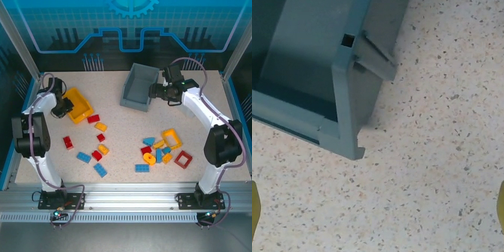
the grey bin at (305, 13) horizontal offset from tool tip: Left 7cm
tool tip to the grey bin at (305, 13) along axis: 24cm
